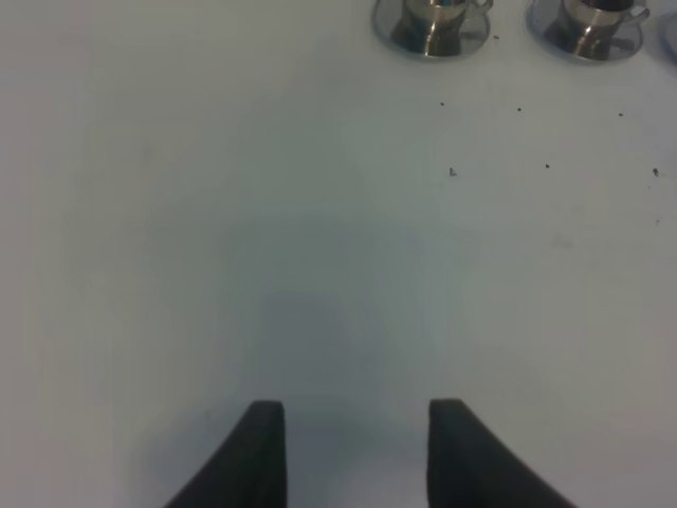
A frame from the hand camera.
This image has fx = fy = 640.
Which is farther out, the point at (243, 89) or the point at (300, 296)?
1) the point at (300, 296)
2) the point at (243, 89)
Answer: 2
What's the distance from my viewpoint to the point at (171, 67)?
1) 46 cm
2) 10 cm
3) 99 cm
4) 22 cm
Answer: 1
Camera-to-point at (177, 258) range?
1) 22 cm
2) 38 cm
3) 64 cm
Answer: 2
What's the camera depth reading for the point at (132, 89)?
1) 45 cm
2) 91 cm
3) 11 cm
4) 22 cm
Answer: 1
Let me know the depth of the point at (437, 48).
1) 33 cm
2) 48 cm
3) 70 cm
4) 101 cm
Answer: 2
